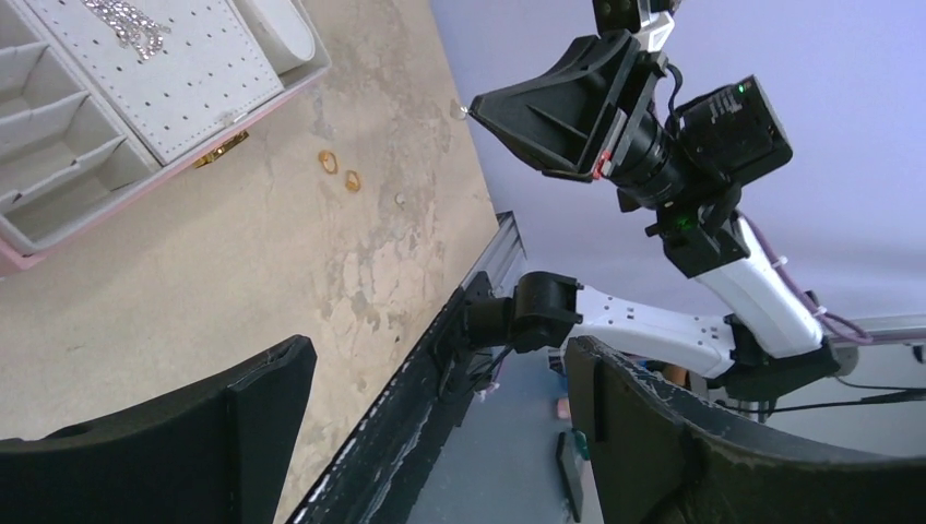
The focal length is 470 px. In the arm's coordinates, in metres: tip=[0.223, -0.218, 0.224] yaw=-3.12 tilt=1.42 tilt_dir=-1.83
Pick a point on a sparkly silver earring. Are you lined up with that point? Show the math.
Sparkly silver earring: at (137, 30)
Spot straight below the gripper: (87, 395)
Gap right in the picture ≈ -0.065 m (as if seen from straight overhead; perspective puts the point's pixel right of the landing spot)
Gap up in the picture ≈ 0.148 m
Picture right, in the arm's axes = (cos(yaw), sin(yaw)) = (cos(-3.12), sin(-3.12)) = (-1.000, -0.022)
Picture up, in the arm's axes = (-sin(yaw), cos(yaw)) = (0.022, -1.000)
Move = gap right · picture right + gap up · picture up = -0.065 · (-1.000, -0.022) + 0.148 · (0.022, -1.000) = (0.068, -0.147) m
Goal = tip + move = (0.223, -0.218) + (0.068, -0.147) = (0.291, -0.365) m
Distance to move = √(0.068² + (-0.147)²) = 0.162 m
Lined up (within 0.02 m)? 0.162 ≥ 0.02, so no
